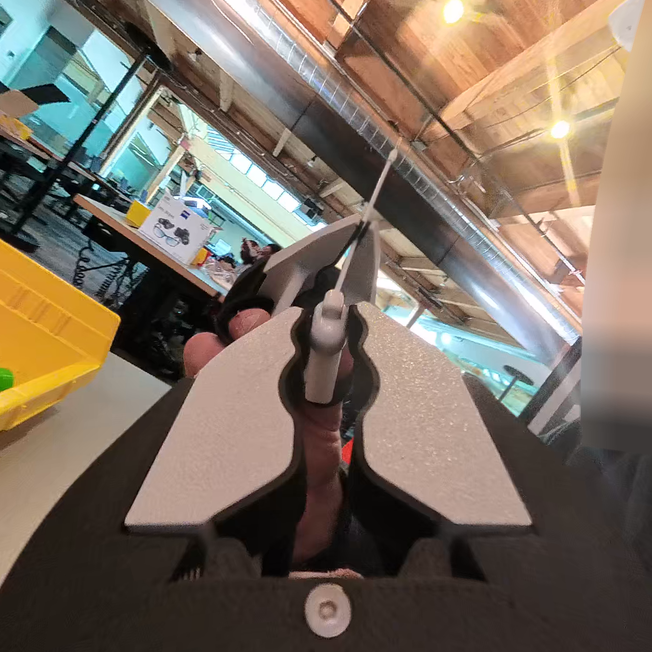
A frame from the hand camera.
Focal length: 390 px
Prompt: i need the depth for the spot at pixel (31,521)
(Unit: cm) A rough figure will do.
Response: I'd say 26 cm.

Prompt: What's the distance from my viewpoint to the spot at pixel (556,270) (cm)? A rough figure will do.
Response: The spot at pixel (556,270) sits about 465 cm away.

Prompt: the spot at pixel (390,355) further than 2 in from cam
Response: yes

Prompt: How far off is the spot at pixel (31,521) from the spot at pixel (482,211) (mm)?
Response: About 4900 mm apart.

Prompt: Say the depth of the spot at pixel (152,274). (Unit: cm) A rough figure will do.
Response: Roughly 163 cm.

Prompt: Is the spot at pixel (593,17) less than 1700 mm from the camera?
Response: no

